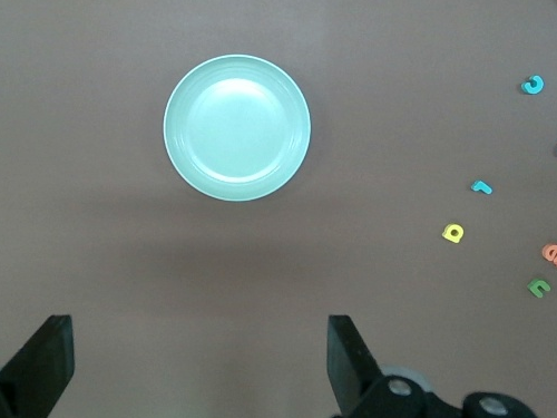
### distance gripper fingertips→the green plate located at (236, 122)?
17.7 in

